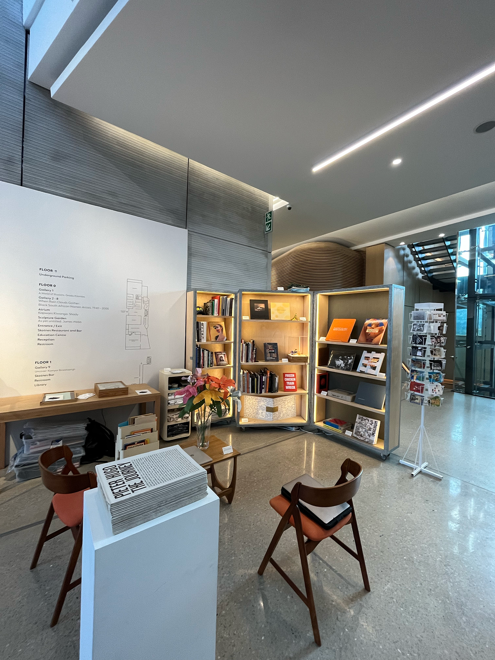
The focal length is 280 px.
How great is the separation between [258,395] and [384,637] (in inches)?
120

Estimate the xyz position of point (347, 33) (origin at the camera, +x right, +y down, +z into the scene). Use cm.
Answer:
(76, -225, 216)

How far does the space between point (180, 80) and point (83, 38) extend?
0.98 m

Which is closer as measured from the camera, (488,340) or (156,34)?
(156,34)

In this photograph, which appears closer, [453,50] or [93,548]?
[93,548]

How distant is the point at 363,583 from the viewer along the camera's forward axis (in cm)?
186

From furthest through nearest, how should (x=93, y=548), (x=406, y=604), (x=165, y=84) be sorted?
(x=165, y=84), (x=406, y=604), (x=93, y=548)

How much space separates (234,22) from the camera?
6.97 ft

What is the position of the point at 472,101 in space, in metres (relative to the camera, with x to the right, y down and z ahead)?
(2.15, -2.18, 2.71)

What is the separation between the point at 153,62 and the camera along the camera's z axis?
247 cm

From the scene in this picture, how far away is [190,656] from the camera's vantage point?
1097 mm

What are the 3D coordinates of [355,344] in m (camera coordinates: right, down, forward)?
(1.45, 0.19, 3.81)

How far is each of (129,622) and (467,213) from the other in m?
8.14

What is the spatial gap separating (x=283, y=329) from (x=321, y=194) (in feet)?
7.62

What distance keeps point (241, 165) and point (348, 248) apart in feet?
18.8

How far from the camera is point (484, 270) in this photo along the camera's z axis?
7.49 metres

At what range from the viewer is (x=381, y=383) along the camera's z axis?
3.87m

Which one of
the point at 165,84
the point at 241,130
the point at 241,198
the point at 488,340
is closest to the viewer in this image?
the point at 165,84

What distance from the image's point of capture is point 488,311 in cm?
747

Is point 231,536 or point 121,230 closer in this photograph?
point 231,536

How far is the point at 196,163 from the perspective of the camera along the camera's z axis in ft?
15.1

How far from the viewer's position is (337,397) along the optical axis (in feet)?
13.5

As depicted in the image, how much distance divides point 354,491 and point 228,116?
360cm
